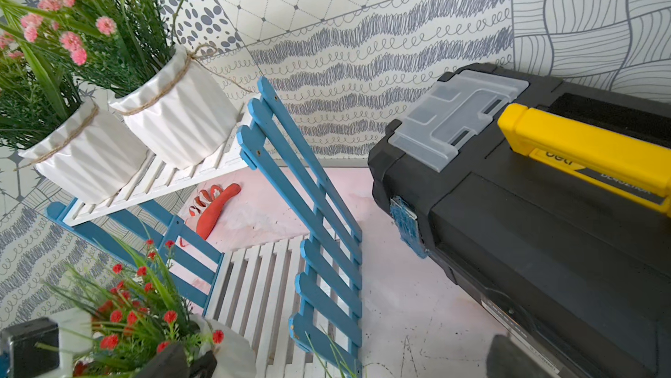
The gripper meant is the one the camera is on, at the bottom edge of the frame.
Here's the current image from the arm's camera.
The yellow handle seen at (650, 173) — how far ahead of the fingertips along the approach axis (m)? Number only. 0.096
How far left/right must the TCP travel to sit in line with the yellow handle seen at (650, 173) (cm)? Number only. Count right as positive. 17.8
